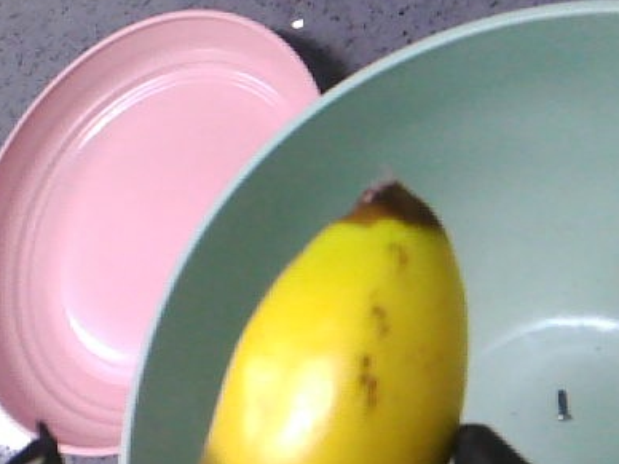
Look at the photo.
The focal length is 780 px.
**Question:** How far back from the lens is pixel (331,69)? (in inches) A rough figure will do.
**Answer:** 13

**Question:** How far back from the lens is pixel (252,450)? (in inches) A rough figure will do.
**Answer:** 4

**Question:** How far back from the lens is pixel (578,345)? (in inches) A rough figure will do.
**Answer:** 10

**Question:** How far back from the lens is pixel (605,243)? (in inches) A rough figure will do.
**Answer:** 9

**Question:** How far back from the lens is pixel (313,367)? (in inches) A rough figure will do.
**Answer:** 4

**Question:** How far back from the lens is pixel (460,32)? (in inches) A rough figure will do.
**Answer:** 8

